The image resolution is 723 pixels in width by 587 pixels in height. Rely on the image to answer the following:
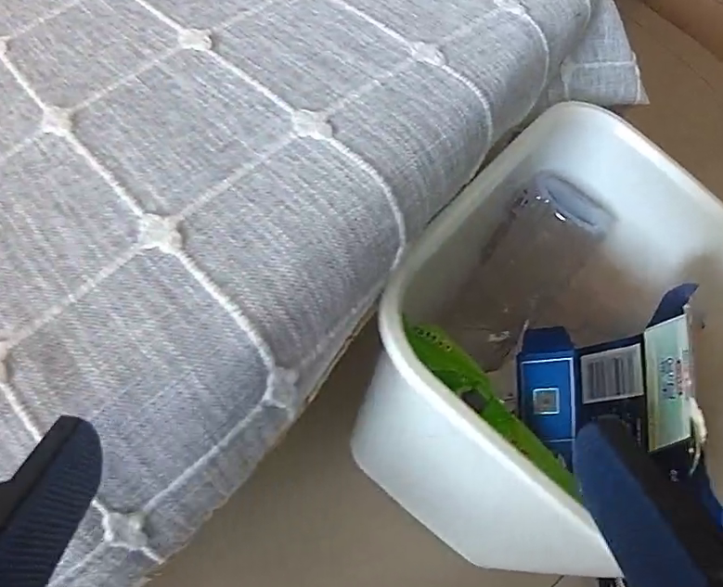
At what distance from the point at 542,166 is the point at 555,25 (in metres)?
0.09

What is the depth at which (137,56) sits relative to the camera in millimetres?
218

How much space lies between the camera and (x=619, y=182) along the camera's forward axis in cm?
34.3

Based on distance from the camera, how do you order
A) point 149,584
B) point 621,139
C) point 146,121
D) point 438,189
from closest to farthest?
point 146,121, point 438,189, point 621,139, point 149,584

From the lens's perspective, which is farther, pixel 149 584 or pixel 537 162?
pixel 149 584

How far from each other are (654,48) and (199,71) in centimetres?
93.5

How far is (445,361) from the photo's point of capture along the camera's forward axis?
276 mm

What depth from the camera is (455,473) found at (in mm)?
301

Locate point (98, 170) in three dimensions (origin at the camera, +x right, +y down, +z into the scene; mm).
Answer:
(-95, -44, 188)

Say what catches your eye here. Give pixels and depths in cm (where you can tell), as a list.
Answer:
- green wrapper [453, 361]: 27.8 cm
- grey-clothed table [81, 142]: 19.3 cm
- clear plastic bottle [533, 255]
- white bin [453, 449]

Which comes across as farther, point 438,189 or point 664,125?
point 664,125

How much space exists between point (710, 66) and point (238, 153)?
105.4 cm

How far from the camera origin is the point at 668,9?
2.973 ft

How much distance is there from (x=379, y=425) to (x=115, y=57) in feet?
0.84

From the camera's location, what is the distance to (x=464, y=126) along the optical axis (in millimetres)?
228

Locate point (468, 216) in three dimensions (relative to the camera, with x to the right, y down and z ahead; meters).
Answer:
(0.052, -0.037, 0.272)

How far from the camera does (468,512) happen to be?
339 millimetres

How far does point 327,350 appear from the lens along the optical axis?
0.21m
